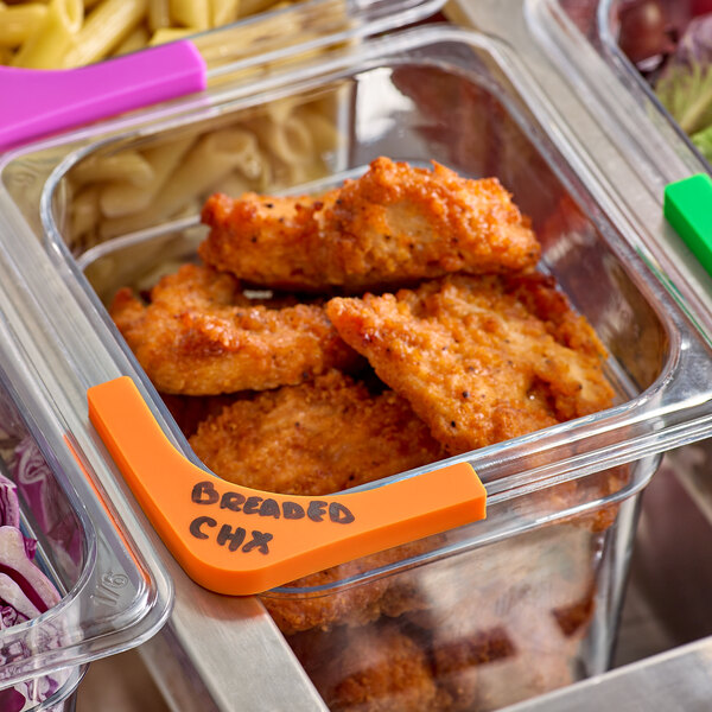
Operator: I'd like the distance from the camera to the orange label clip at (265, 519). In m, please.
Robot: 0.524 m.
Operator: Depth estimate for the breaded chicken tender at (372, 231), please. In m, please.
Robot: 0.598 m.
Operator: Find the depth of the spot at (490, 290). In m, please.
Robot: 0.614 m.
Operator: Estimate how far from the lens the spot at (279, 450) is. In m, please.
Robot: 0.576 m.
